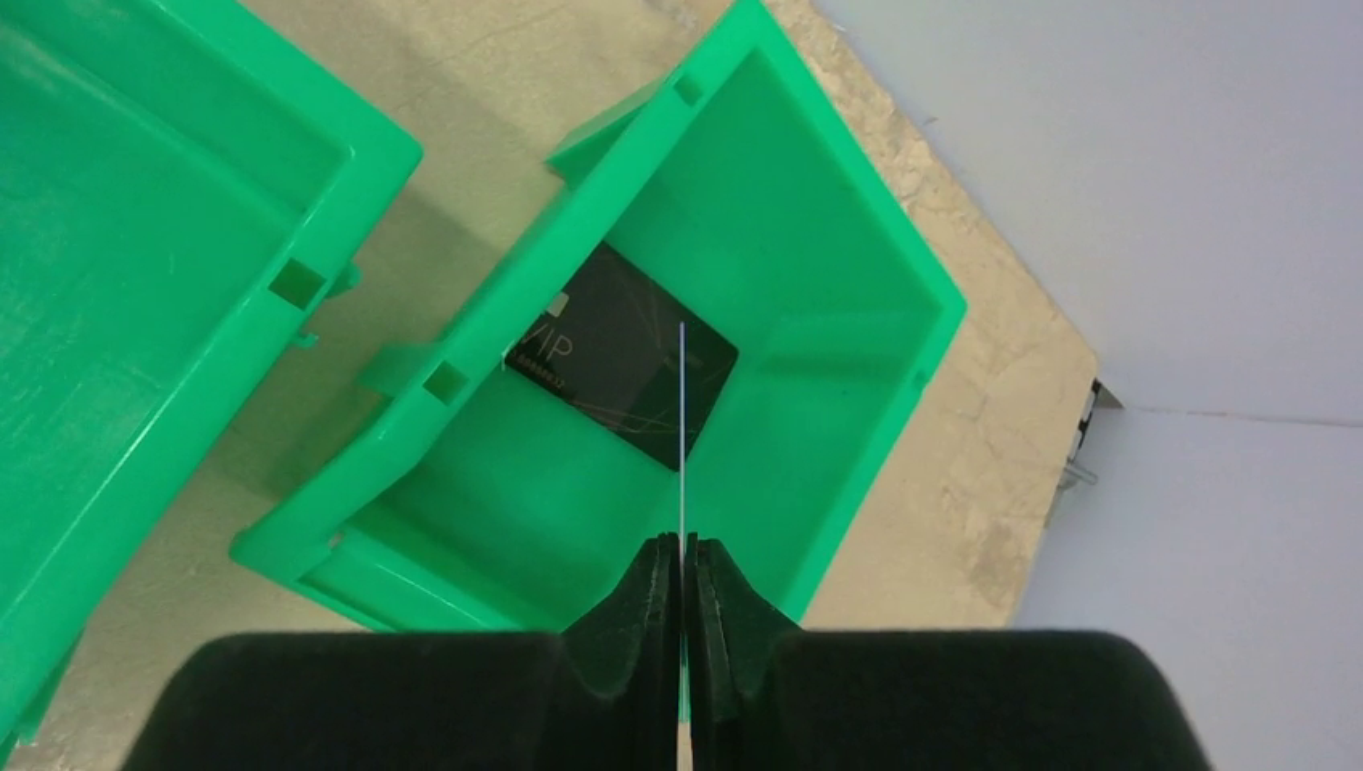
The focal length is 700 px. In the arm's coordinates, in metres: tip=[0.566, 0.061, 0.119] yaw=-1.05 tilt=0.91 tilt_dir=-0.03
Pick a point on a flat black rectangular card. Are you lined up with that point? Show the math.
Flat black rectangular card: at (619, 357)
Where the gripper would land, going straight down: (512, 504)
Error right in the picture ≈ 0.037 m
Error up in the picture ≈ 0.048 m
Picture right, in the arm's axes = (cos(yaw), sin(yaw)) = (cos(-1.05), sin(-1.05)) = (0.498, -0.867)
Picture up, in the arm's axes = (-sin(yaw), cos(yaw)) = (0.867, 0.498)
Move = error right × picture right + error up × picture up = 0.037 × (0.498, -0.867) + 0.048 × (0.867, 0.498) = (0.060, -0.008) m
New position = tip + move = (0.566, 0.061) + (0.060, -0.008) = (0.626, 0.053) m
Length of the move = √(0.060² + (-0.008)²) = 0.061 m
Lined up (within 0.02 m)? 0.061 ≥ 0.02, so no
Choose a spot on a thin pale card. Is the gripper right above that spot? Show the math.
Thin pale card: at (682, 418)
Where the gripper would land, going straight down: (512, 504)
Error right in the picture ≈ 0.064 m
Error up in the picture ≈ 0.027 m
Picture right, in the arm's axes = (cos(yaw), sin(yaw)) = (cos(-1.05), sin(-1.05)) = (0.498, -0.867)
Picture up, in the arm's axes = (-sin(yaw), cos(yaw)) = (0.867, 0.498)
Move = error right × picture right + error up × picture up = 0.064 × (0.498, -0.867) + 0.027 × (0.867, 0.498) = (0.055, -0.042) m
New position = tip + move = (0.566, 0.061) + (0.055, -0.042) = (0.621, 0.019) m
Length of the move = √(0.055² + (-0.042)²) = 0.069 m
Lined up (within 0.02 m)? 0.069 ≥ 0.02, so no
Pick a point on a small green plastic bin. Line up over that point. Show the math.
Small green plastic bin: at (836, 273)
Where the gripper would land, going straight down: (512, 504)
Error right in the picture ≈ 0.096 m
Error up in the picture ≈ 0.077 m
Picture right, in the arm's axes = (cos(yaw), sin(yaw)) = (cos(-1.05), sin(-1.05)) = (0.498, -0.867)
Picture up, in the arm's axes = (-sin(yaw), cos(yaw)) = (0.867, 0.498)
Move = error right × picture right + error up × picture up = 0.096 × (0.498, -0.867) + 0.077 × (0.867, 0.498) = (0.115, -0.045) m
New position = tip + move = (0.566, 0.061) + (0.115, -0.045) = (0.681, 0.016) m
Length of the move = √(0.115² + (-0.045)²) = 0.123 m
Lined up before moving (within 0.02 m)? 0.123 ≥ 0.02, so no
